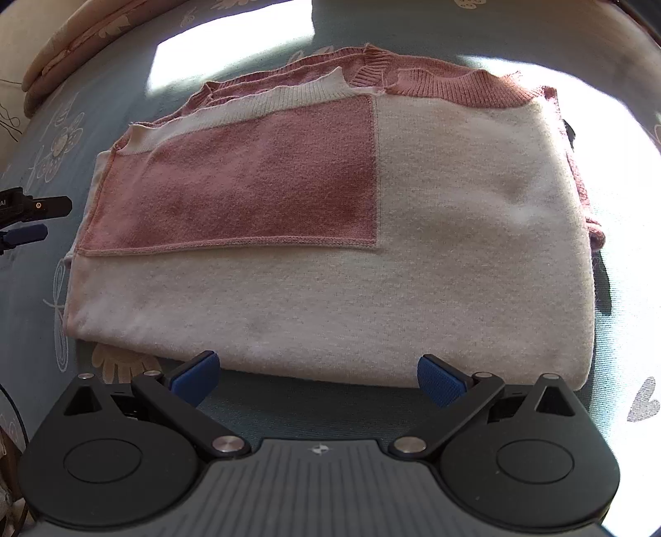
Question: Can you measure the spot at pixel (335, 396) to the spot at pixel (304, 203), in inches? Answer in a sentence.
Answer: From the spot at pixel (335, 396) to the spot at pixel (304, 203) it is 4.8 inches.

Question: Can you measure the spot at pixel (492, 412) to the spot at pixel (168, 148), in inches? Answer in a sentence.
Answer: From the spot at pixel (492, 412) to the spot at pixel (168, 148) it is 12.3 inches.

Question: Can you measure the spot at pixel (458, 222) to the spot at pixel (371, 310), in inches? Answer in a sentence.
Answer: From the spot at pixel (458, 222) to the spot at pixel (371, 310) it is 2.9 inches.

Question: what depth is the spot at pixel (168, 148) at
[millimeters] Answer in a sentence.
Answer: The range from the camera to the spot at pixel (168, 148) is 251 millimeters.

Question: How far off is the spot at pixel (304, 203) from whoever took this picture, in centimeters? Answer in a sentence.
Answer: The range from the camera to the spot at pixel (304, 203) is 19.6 centimeters.

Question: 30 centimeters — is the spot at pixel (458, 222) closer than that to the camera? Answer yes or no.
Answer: yes

